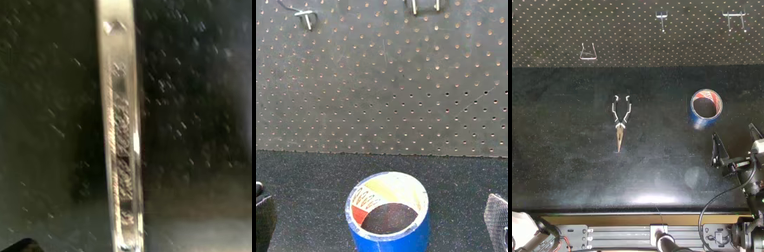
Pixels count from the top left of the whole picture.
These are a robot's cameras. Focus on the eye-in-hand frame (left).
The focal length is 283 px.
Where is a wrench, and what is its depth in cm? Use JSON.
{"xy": [120, 150], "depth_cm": 11.2}
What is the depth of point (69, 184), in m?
0.118
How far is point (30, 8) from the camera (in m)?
0.097
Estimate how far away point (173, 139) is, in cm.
11.1
